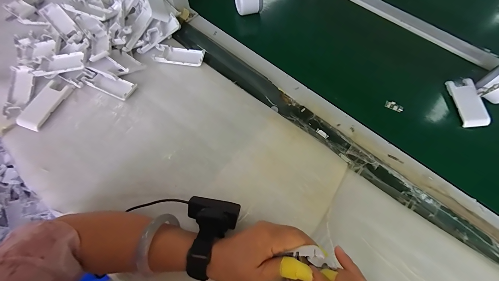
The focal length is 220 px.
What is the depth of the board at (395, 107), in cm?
43.9
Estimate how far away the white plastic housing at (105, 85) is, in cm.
42.7
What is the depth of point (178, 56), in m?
0.46
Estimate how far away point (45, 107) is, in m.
0.39
